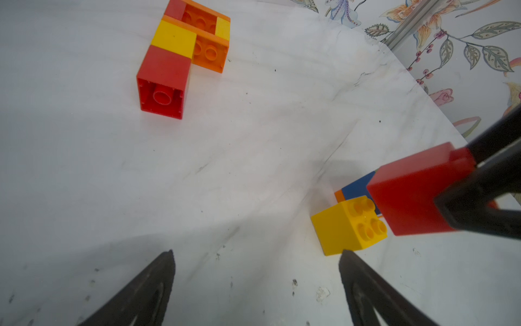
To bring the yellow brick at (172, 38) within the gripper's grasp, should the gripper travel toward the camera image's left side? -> Yes.
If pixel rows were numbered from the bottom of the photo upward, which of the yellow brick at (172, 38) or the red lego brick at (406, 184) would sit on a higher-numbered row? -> The yellow brick.
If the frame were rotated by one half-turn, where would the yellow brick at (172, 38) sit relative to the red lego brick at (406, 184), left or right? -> Right.
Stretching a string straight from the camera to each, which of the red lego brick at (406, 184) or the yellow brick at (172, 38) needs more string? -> The yellow brick.
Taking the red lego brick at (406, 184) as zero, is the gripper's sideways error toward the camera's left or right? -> Left.
